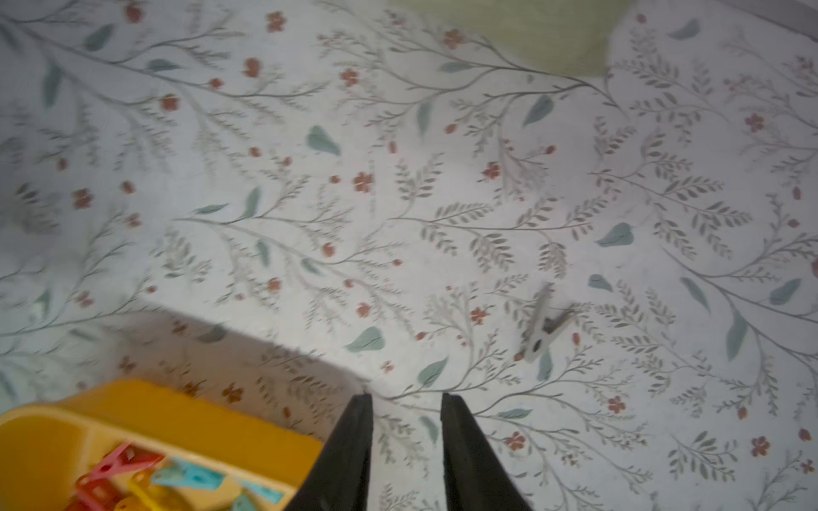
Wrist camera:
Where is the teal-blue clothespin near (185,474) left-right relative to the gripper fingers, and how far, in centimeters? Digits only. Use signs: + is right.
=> -17.9
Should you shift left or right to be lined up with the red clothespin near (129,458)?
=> left
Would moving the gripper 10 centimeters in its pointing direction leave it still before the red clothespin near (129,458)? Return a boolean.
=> false
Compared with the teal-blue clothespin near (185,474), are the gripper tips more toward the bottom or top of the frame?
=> top
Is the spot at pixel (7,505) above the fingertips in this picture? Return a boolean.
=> false
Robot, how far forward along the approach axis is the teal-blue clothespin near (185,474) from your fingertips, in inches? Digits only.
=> 2.6
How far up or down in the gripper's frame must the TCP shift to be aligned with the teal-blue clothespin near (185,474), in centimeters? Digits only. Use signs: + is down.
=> 16.7
